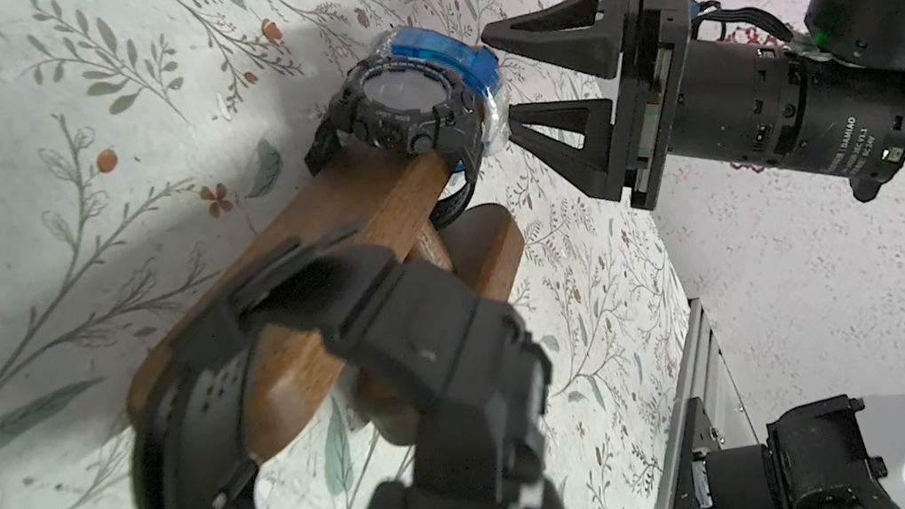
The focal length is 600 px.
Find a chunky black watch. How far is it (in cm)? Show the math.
Position in the image: (408, 106)
Endpoints: (333, 99), (480, 162)
Size in the image = √((480 − 333)² + (162 − 99)²) = 160 px
True size ≈ 6.2 cm
Depth = focal length × true size / size in the image = 600 × 6.2 / 160 = 23.2 cm
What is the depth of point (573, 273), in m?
0.44
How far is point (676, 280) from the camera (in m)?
0.69
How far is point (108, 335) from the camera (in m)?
0.16
